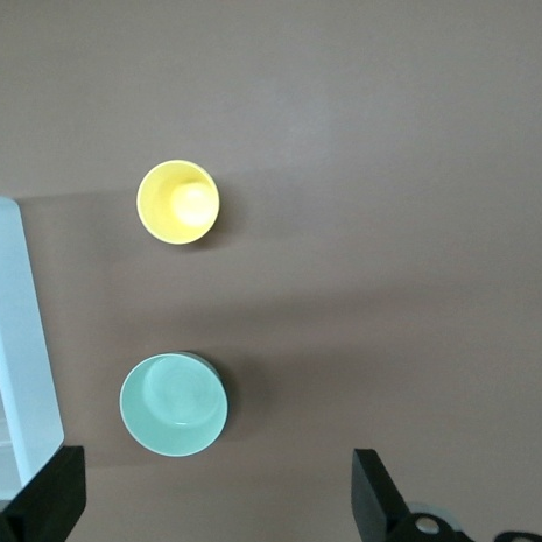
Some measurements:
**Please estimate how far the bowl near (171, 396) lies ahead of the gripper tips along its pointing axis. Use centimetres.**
36.4

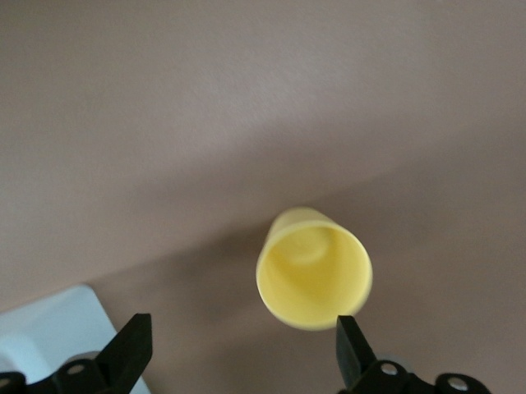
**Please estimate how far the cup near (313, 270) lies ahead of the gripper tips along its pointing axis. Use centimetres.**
12.1

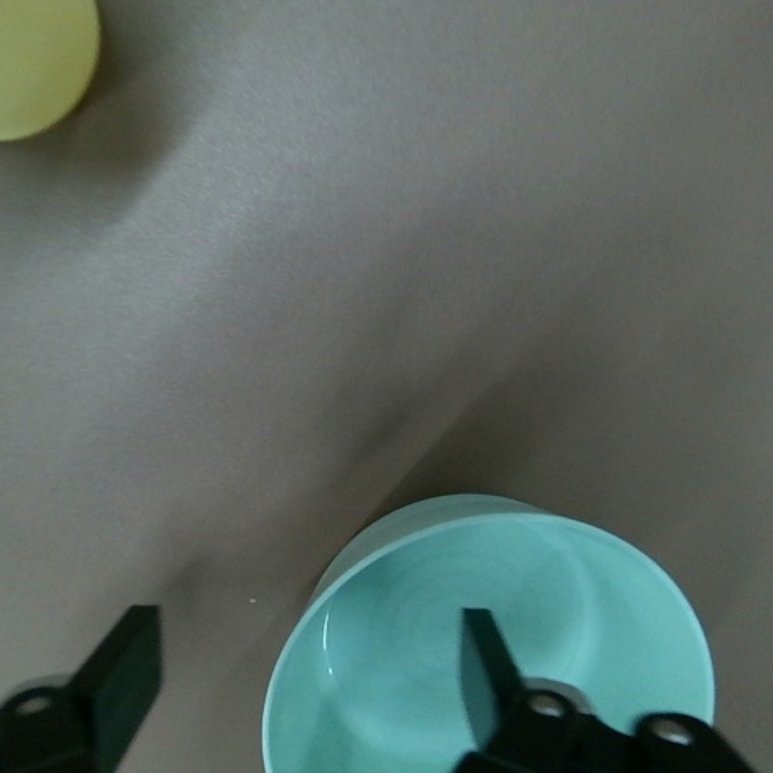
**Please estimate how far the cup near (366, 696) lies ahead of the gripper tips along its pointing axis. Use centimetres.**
3.0

